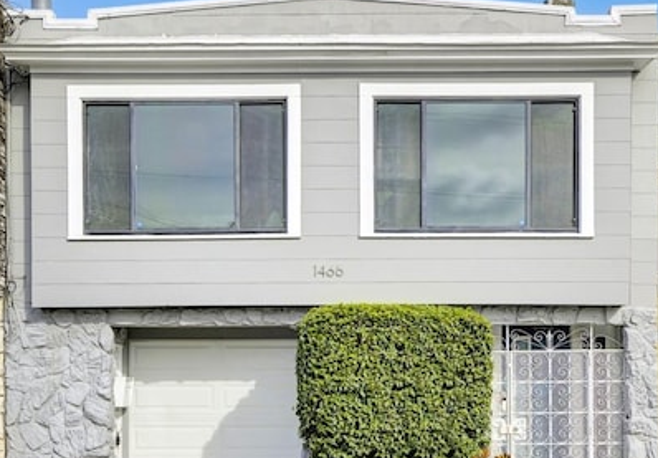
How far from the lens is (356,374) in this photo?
8251mm

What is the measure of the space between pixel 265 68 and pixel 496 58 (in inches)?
95.6

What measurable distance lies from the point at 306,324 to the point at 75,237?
2656 mm

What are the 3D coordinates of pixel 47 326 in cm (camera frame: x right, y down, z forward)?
(-304, 105, 907)

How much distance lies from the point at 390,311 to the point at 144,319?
2698mm

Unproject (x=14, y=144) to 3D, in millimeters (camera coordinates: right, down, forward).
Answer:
(-3424, -913, 9239)

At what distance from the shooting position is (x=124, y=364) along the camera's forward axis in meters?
9.71

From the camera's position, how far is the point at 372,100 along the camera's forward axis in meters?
9.01

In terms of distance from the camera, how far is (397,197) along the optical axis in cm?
901

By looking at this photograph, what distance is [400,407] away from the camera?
822 cm

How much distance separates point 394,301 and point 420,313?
47cm

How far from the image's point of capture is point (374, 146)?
9.01m

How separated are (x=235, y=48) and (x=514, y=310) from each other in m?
4.04

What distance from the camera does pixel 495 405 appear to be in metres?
9.14

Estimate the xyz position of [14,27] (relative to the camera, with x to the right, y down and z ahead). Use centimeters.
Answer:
(-341, -218, 928)

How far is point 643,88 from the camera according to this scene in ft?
30.0

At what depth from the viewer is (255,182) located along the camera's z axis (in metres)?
9.03

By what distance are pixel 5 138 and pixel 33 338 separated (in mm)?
2190
